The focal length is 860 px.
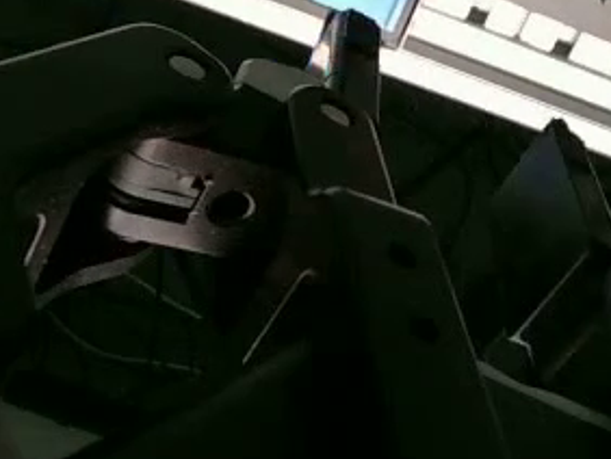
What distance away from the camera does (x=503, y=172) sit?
1.34 m

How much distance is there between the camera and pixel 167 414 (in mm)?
75

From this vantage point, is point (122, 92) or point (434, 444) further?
point (122, 92)

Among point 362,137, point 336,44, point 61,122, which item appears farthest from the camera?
point 336,44

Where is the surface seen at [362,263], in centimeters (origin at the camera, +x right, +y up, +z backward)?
(0.6, -0.3, -8.8)

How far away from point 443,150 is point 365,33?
1.21 m

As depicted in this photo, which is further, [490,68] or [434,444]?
[490,68]

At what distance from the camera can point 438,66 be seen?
1.219 feet

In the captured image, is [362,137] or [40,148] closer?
[40,148]

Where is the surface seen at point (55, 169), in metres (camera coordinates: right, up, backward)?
(-0.025, 0.006, -0.089)

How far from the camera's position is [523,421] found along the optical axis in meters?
0.09

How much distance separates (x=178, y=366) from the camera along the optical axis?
66.33 inches

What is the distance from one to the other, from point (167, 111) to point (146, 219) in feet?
0.05

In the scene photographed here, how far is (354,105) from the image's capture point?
0.12 meters

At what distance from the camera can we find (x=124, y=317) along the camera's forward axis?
1634mm

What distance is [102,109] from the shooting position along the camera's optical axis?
0.316ft

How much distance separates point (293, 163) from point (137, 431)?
4.6cm

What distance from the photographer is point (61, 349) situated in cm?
170.4

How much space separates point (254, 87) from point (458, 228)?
4.334ft

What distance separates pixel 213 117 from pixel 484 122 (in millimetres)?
1226

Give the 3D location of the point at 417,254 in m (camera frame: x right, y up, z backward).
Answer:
(0.012, -0.003, -0.093)

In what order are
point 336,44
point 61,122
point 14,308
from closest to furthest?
point 14,308 → point 61,122 → point 336,44
